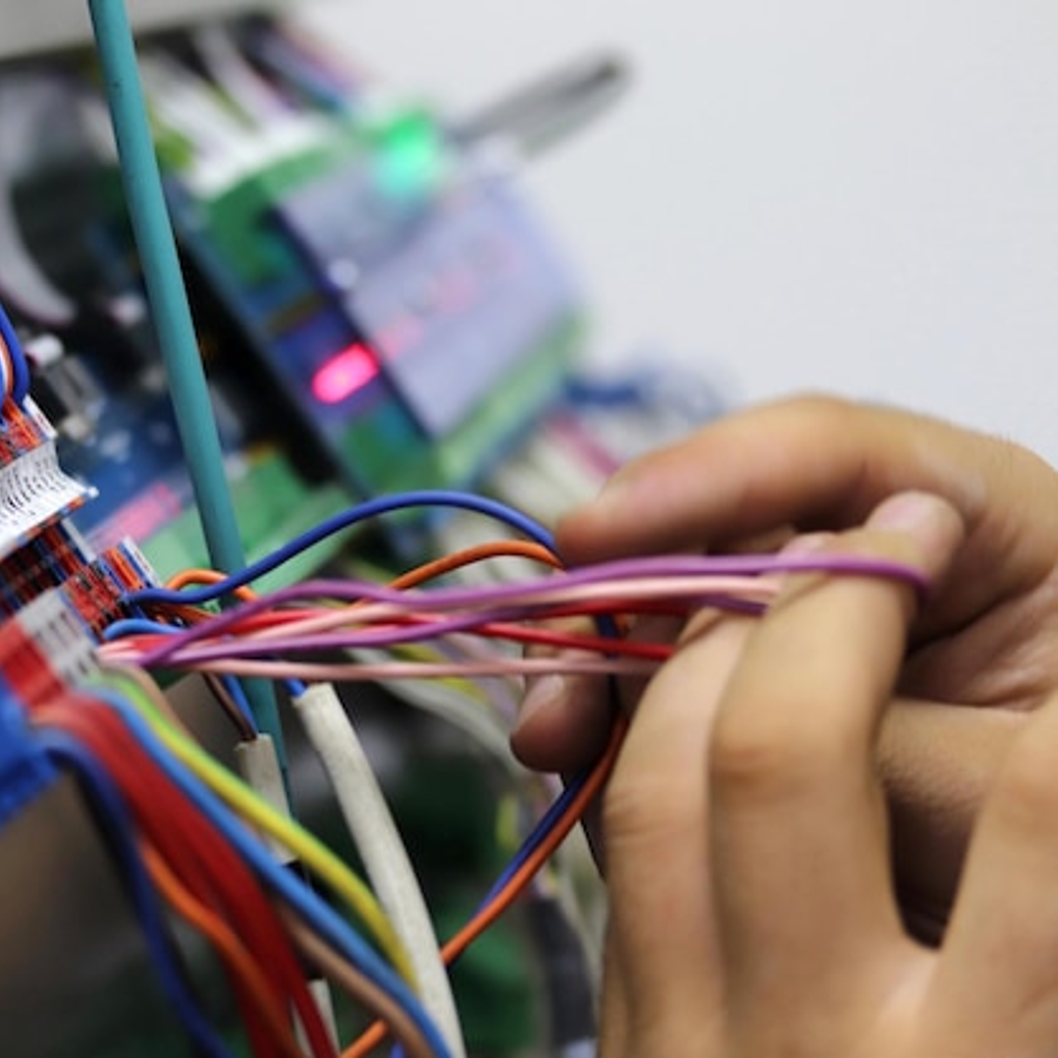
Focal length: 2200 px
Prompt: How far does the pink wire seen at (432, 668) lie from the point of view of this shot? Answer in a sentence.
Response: The depth at the pink wire seen at (432, 668) is 30.6cm.

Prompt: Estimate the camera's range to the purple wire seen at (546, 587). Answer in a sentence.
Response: The distance from the camera to the purple wire seen at (546, 587) is 30.1cm.

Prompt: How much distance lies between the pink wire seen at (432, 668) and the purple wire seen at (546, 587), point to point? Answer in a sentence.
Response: The real-world distance between the pink wire seen at (432, 668) and the purple wire seen at (546, 587) is approximately 2.0cm.

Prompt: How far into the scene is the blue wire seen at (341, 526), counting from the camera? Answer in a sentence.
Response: From the viewpoint of this photo, the blue wire seen at (341, 526) is 33.7cm away.

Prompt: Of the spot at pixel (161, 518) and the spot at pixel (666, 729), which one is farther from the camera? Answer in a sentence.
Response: Depth comparison of the spot at pixel (666, 729) and the spot at pixel (161, 518): the farther is the spot at pixel (161, 518).

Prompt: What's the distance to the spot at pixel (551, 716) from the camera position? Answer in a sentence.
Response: The depth at the spot at pixel (551, 716) is 33.2cm.

